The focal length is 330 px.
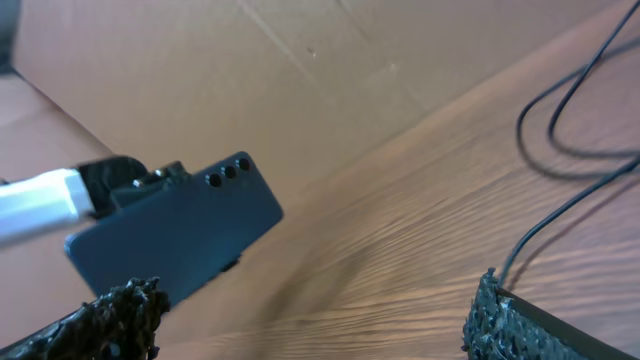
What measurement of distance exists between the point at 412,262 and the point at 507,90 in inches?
11.66

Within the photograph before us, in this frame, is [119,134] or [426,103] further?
[119,134]

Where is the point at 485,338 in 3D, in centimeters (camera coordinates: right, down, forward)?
(4.6, 4.3, 8.7)

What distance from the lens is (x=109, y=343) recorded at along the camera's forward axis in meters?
0.07

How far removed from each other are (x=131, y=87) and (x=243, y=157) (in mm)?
683

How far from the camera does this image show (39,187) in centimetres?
31.6

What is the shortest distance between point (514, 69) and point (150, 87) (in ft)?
2.52

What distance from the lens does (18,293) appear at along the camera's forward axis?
834 mm

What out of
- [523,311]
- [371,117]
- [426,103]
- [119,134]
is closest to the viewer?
[523,311]

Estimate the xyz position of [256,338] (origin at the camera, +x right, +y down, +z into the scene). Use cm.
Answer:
(-9.1, 24.0, 48.4)

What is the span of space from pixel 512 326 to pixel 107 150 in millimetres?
1211

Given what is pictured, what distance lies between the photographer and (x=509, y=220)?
30.4cm

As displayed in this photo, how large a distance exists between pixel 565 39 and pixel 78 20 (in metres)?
0.95

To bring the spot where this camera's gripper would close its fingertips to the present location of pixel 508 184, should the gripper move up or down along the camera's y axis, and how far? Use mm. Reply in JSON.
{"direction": "up", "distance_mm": 29}

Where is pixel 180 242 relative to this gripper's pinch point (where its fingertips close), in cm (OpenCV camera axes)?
(-10.0, 1.2, 14.2)

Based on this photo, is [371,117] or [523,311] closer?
[523,311]

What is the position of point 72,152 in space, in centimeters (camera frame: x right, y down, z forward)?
(-76.3, -8.1, 100.4)

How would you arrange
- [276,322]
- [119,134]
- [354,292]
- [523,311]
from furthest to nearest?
[119,134], [276,322], [354,292], [523,311]

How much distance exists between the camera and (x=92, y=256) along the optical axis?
201 millimetres

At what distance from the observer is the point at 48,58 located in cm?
84.3

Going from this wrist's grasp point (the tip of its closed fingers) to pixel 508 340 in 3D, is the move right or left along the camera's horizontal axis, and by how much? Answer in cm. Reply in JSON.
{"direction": "right", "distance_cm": 4.7}

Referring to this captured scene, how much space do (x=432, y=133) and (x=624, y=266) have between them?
35.2 centimetres

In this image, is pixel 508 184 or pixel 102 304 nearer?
pixel 102 304

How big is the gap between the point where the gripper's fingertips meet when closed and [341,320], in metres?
0.31

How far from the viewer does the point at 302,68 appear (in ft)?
2.07

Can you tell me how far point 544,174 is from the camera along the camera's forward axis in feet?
1.02

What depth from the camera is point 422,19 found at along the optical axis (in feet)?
1.69
